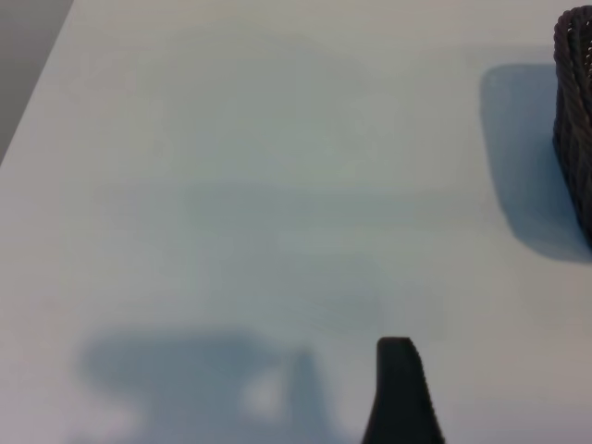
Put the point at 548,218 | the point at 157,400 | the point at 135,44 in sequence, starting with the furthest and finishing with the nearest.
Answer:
the point at 135,44
the point at 548,218
the point at 157,400

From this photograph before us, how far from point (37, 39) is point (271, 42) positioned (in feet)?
0.929

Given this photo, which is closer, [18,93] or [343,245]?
[343,245]

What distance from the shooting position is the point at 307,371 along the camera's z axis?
26.9cm

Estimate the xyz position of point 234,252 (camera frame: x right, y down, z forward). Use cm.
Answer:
(-4.4, 2.8, 31.0)

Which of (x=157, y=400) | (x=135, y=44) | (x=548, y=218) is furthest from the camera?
(x=135, y=44)

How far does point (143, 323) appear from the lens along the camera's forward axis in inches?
11.15

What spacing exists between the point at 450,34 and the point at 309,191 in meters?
0.220

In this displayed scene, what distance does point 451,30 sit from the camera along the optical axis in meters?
0.441

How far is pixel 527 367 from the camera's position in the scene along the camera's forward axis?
27.2 centimetres

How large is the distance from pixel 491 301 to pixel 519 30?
0.912ft

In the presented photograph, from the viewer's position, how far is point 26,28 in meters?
0.532

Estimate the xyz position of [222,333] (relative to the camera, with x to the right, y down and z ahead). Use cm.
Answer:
(-4.6, 7.2, 28.0)

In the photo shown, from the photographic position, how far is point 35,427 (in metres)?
0.250

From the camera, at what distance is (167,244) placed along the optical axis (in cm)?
31.3

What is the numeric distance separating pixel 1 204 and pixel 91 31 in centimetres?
19.0

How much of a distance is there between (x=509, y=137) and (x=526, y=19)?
0.509ft

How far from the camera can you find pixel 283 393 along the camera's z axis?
0.860ft

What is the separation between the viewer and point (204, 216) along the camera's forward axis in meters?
0.325

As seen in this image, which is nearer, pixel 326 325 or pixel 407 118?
pixel 326 325

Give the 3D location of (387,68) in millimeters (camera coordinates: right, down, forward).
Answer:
(73, -121, 411)

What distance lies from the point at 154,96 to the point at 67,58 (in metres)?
0.094

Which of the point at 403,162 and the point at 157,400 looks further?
the point at 403,162
